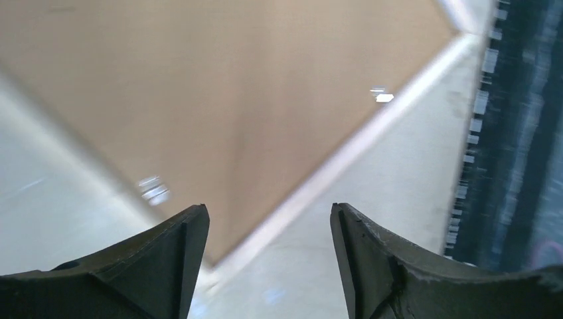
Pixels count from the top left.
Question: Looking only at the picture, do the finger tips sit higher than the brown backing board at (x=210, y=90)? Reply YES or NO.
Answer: NO.

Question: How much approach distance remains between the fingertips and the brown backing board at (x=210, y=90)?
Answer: Looks like 113 millimeters.

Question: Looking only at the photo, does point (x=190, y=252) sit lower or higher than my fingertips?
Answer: Point (x=190, y=252) is lower in the photo.

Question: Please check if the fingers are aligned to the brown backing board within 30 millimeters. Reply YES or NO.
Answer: NO

